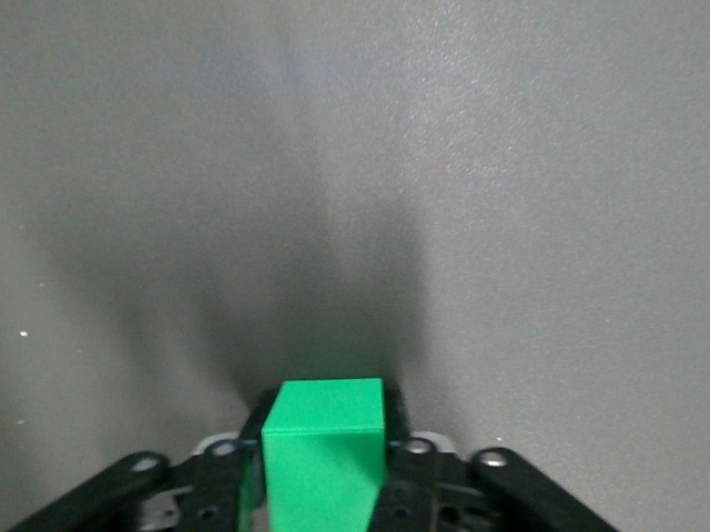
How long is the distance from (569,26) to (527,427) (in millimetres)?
133

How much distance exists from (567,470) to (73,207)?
196 mm

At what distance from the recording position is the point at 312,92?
0.455 ft

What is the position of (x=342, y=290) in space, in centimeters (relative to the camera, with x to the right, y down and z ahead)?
(-0.6, 0.7, 14.8)

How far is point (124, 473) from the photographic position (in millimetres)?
105

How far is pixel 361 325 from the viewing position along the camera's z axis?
0.15 m

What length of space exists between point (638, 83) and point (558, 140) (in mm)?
29

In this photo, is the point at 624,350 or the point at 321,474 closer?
the point at 321,474

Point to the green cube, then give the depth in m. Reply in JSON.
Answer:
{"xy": [324, 444], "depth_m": 0.123}

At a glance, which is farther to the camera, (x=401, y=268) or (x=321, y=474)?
(x=401, y=268)

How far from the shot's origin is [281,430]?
124mm

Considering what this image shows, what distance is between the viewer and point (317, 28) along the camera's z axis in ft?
0.45

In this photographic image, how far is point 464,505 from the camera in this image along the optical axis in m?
0.10

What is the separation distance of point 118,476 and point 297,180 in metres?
0.10

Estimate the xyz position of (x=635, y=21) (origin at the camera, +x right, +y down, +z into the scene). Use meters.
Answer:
(0.086, -0.077, 0.132)

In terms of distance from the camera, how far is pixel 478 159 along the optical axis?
0.14 meters

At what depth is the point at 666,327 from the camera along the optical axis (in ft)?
0.47
